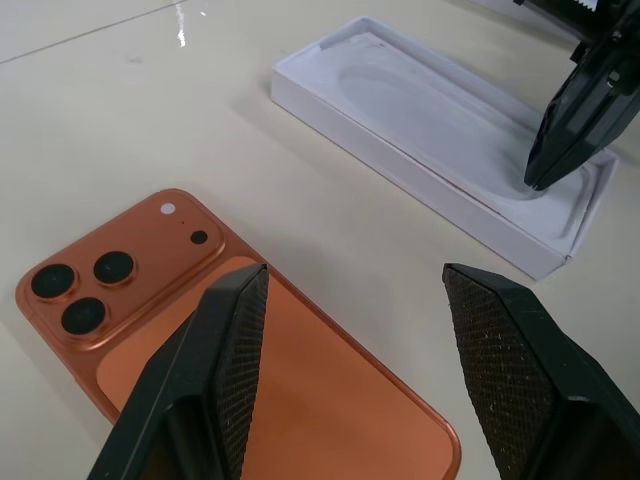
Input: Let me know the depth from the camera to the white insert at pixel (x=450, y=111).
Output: 240mm.
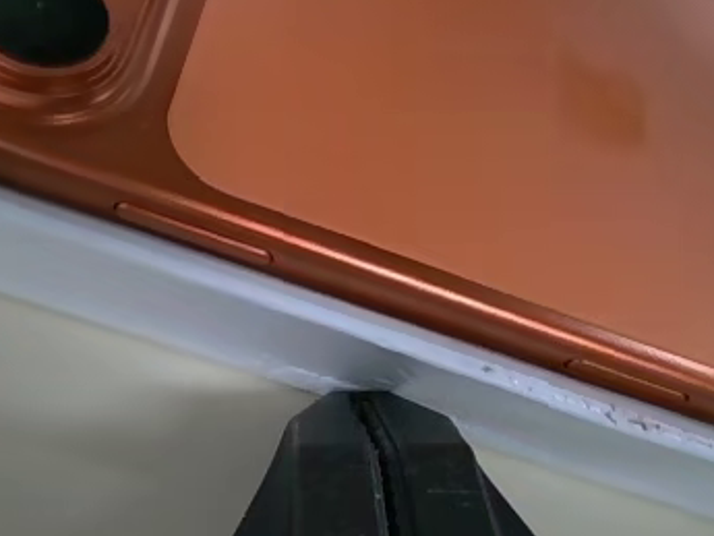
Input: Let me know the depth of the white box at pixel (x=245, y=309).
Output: 87mm.
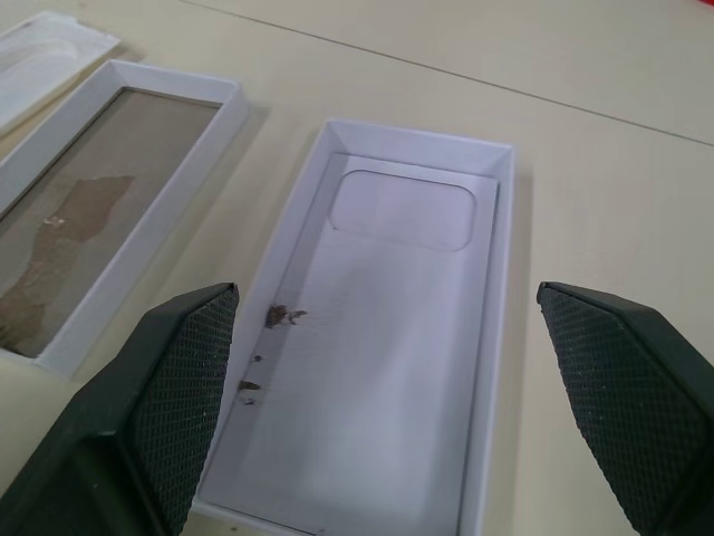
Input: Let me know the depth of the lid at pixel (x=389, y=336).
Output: 199mm.
